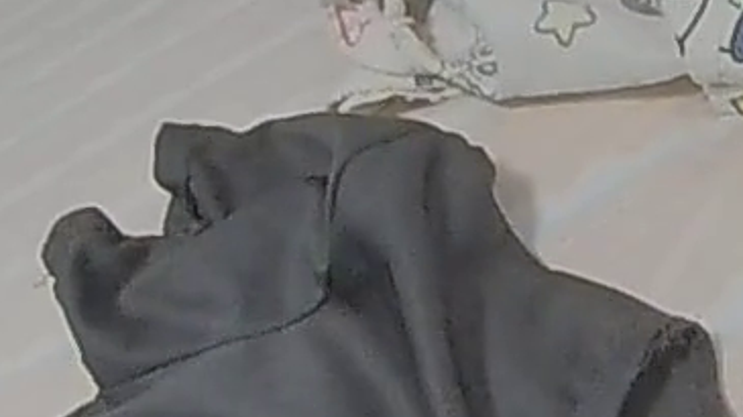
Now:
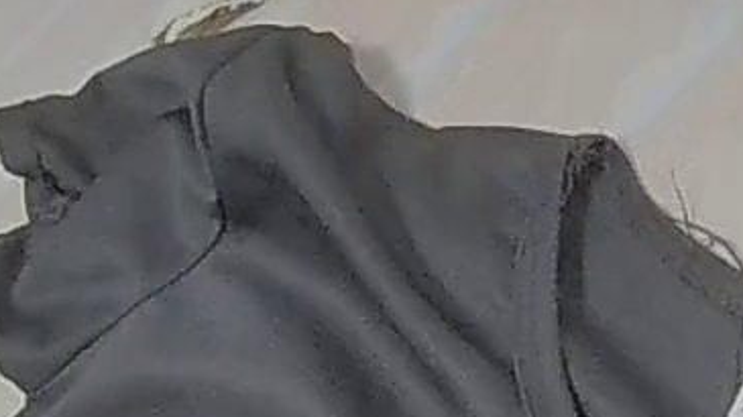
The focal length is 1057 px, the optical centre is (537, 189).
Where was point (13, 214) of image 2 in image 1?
[149, 222]
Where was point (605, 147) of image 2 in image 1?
[696, 336]
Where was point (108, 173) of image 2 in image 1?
[243, 214]
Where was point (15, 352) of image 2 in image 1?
[102, 347]
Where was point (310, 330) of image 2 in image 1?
out of view
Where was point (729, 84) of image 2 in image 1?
out of view
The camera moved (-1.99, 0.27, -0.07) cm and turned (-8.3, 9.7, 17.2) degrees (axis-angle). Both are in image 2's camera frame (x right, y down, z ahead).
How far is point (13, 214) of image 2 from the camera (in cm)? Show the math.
Same point in image 1: (149, 222)
Lens distortion: too large to triangulate
Depth ≈ 43.6 cm
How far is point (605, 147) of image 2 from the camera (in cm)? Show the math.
Same point in image 1: (696, 336)
Lens distortion: small
With the camera's turn undone = (696, 336) rotated by (8.3, -9.7, -17.2) degrees = (531, 157)
Disparity in x = 531 - 605 = -74 px
Pixels from centre = 531 - 537 = -6 px
Depth = (focal length × move right - pixels from centre × move ahead) / disparity = (1057 × (-1.99) - (-6) × (-0.07)) / (-74) = (-2103.43 - 0.42) / (-74) = -2103.85 / (-74) = 28.4 cm
